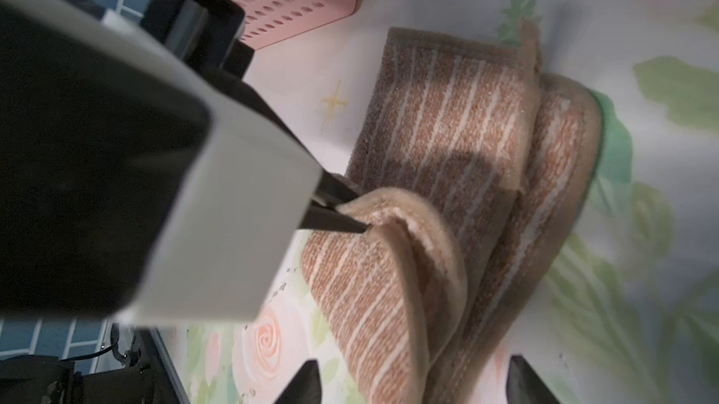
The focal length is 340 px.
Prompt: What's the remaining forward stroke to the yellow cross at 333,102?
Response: 18.5 centimeters

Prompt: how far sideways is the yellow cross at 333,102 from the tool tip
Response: 5.2 centimeters left

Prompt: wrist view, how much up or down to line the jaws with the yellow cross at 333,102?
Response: 1.8 centimeters up

